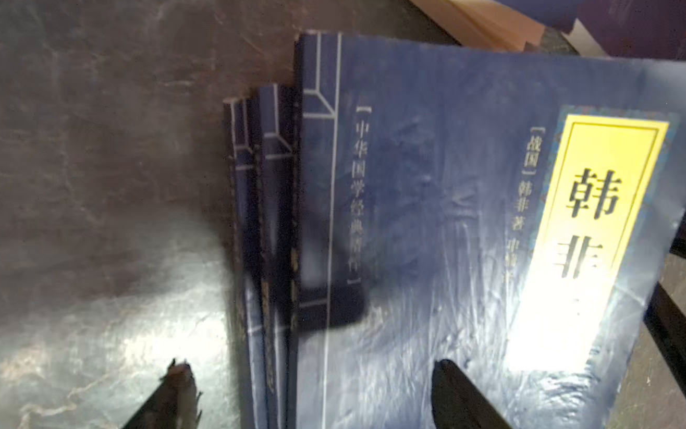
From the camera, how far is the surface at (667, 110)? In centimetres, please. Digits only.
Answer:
11.9
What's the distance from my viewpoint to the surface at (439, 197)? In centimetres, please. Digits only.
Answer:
11.4
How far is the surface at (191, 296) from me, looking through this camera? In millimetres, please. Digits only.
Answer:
121
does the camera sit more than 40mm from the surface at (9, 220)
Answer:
Yes
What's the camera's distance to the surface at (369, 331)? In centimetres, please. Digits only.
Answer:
11.8
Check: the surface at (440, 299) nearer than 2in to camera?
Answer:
No
